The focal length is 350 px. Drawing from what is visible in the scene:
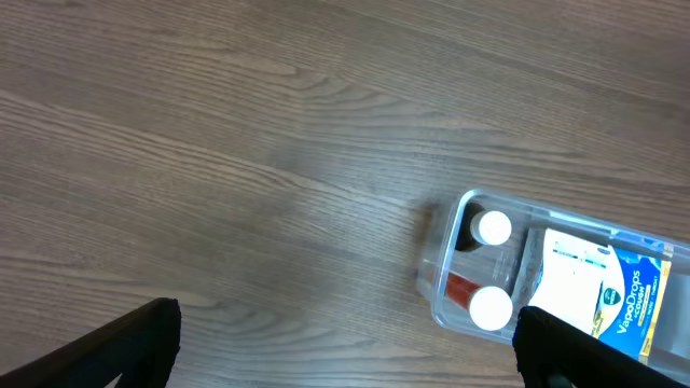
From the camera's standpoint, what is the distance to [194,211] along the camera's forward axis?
15.51 inches

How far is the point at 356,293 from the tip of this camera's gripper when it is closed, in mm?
320

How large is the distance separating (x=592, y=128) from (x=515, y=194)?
136 millimetres

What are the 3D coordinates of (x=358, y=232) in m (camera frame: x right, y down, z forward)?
(0.013, 0.043, 0.409)

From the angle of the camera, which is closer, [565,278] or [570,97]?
[565,278]

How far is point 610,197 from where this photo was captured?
441 mm

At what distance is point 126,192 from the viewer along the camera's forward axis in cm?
38.9

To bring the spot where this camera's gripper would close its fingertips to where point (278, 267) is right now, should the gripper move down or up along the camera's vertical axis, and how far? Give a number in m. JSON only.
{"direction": "down", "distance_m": 0.049}

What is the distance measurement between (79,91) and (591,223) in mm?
576

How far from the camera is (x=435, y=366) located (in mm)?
408

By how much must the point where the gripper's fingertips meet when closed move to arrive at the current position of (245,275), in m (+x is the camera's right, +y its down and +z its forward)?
(-0.114, 0.057, 0.300)

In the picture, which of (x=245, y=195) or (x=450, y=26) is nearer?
(x=245, y=195)

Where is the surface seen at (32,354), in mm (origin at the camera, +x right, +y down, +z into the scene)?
(-336, 170, 371)

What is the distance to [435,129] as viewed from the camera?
16.75 inches

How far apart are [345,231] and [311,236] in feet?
0.13

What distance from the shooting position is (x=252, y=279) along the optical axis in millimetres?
395

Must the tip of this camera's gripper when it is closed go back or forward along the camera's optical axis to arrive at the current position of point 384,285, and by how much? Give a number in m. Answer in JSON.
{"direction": "forward", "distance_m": 0.313}

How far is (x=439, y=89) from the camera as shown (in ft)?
1.41

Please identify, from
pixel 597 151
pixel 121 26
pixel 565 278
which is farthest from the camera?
pixel 597 151

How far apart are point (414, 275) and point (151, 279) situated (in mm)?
297

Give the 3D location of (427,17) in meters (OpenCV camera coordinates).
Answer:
(0.100, -0.221, 0.434)

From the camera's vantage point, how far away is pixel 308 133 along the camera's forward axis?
411 mm

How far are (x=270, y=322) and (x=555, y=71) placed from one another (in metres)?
0.47

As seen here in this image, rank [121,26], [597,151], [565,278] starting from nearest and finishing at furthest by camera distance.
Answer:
[565,278], [121,26], [597,151]

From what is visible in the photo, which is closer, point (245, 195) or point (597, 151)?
point (245, 195)

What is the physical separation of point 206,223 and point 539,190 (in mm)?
401

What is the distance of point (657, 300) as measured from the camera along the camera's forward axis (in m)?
0.39
